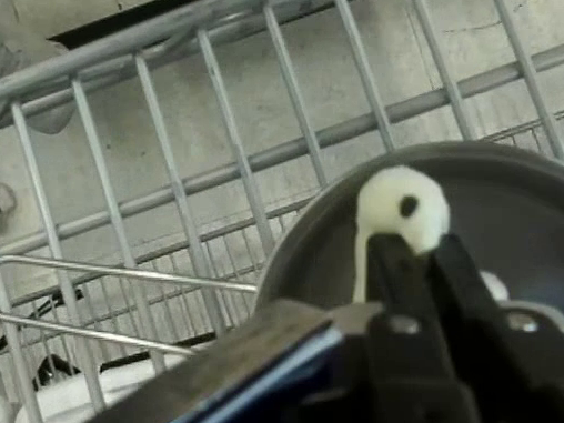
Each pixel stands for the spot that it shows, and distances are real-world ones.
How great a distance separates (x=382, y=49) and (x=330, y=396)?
33.48 inches

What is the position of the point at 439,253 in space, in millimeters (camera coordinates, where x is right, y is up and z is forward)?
(30, -8, 156)

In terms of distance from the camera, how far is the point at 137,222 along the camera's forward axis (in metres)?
1.01

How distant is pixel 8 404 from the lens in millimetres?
706

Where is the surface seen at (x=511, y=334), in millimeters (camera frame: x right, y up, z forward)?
(35, -19, 124)

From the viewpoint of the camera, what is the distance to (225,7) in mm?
233

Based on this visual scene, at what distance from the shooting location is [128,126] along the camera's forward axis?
1.03 metres

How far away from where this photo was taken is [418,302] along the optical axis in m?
0.14

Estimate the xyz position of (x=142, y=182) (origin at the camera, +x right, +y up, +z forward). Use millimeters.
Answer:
(-176, 37, 1027)

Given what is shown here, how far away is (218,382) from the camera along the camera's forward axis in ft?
0.36

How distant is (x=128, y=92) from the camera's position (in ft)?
3.37

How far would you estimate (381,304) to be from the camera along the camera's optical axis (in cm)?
14.6

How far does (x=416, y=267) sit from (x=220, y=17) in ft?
0.38

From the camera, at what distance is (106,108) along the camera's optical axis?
1033 millimetres
